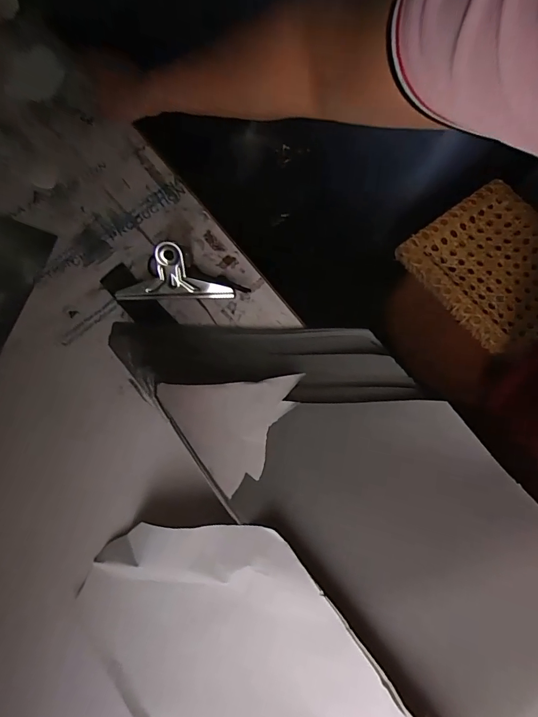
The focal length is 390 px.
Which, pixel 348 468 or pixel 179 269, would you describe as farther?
pixel 179 269

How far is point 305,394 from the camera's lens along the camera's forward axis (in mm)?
459

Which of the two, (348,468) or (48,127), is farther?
(48,127)

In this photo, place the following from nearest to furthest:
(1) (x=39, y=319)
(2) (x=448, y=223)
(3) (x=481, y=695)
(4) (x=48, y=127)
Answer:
(3) (x=481, y=695) < (1) (x=39, y=319) < (4) (x=48, y=127) < (2) (x=448, y=223)

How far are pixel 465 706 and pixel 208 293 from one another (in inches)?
20.59

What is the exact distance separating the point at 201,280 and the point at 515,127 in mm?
353

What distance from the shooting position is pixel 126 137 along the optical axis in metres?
0.545

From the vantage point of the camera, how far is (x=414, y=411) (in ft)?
1.445

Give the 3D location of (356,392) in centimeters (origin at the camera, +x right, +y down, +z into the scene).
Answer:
(10.3, 4.0, 46.0)

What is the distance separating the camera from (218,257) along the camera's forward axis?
1.708ft

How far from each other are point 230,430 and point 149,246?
0.274 metres

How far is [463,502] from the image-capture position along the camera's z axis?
43.3 cm

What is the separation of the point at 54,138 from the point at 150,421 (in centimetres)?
42.4

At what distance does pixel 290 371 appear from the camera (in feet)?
1.565

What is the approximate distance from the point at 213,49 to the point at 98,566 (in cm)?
89.0

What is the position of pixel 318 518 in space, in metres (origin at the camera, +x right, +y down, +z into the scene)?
(0.053, 0.173, 0.424)

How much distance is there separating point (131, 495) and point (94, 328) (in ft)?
0.698

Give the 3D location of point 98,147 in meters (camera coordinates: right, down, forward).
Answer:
(-0.237, -0.293, 0.547)

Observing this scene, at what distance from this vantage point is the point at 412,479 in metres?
0.439

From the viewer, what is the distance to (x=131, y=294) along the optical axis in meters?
0.501

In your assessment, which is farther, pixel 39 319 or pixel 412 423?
pixel 39 319

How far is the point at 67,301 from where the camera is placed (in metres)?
0.508

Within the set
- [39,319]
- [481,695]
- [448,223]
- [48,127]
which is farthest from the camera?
[448,223]
